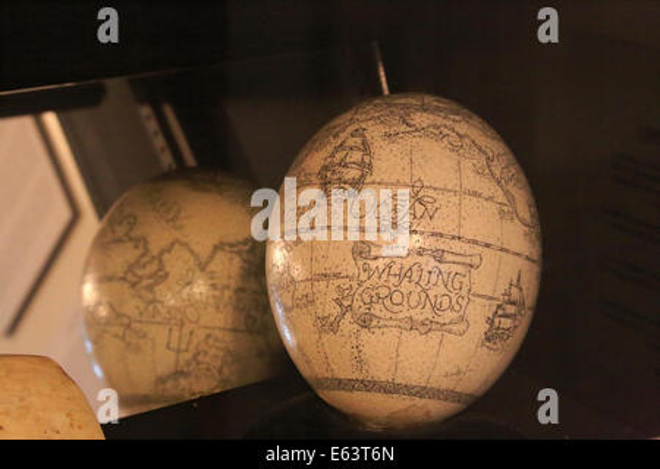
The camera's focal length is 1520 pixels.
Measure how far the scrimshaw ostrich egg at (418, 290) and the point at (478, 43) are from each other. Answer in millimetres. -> That's roughly 227 mm.
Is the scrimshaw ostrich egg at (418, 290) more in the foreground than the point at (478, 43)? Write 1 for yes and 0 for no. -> 1
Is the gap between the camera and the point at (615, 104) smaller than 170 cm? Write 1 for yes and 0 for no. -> 1
